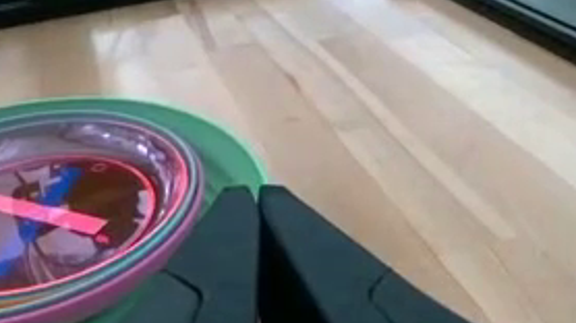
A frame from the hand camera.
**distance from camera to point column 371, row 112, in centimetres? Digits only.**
46.6

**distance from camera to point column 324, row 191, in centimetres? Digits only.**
39.0

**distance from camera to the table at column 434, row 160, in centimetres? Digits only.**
41.2

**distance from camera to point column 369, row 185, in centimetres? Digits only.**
39.4

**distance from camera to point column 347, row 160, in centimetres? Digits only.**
41.6

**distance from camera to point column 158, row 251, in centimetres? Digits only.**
28.2

